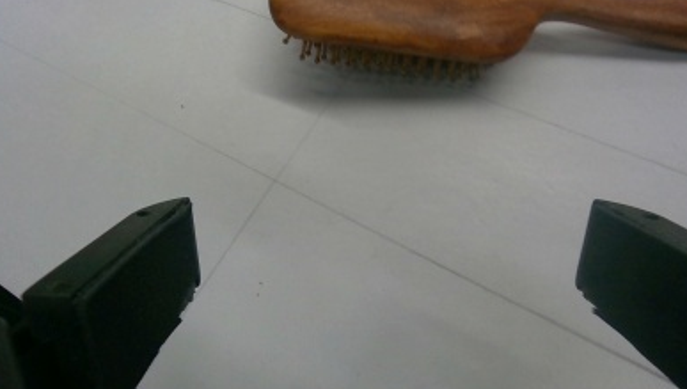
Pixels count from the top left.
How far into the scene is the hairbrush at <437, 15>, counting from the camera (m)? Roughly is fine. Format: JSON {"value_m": 0.17}
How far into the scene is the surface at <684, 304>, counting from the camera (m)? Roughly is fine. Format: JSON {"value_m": 0.07}
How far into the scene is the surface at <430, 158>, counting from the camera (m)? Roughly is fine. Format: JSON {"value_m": 0.19}
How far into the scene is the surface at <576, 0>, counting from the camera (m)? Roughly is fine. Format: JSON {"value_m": 0.19}
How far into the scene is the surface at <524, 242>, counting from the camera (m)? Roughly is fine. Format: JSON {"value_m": 0.17}
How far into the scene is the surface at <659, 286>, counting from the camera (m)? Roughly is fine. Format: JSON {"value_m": 0.07}
